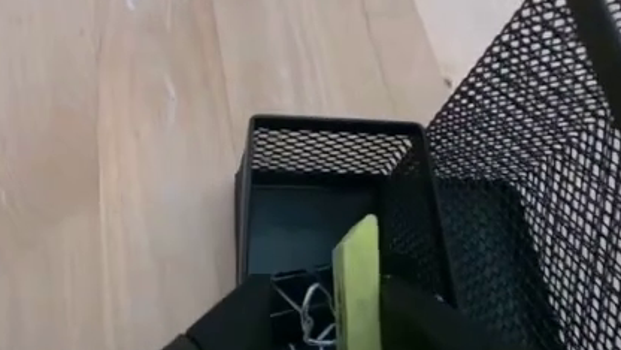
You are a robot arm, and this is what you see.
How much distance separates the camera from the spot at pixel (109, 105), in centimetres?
17 centimeters.
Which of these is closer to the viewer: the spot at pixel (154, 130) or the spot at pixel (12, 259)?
The spot at pixel (12, 259).
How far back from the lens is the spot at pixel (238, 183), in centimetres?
16 centimeters.
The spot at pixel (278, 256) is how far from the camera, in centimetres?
15 centimeters.
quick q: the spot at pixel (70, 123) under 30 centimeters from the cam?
Yes.
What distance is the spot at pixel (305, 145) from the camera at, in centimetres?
15 centimeters.
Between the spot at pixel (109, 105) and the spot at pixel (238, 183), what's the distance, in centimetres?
5 centimeters.
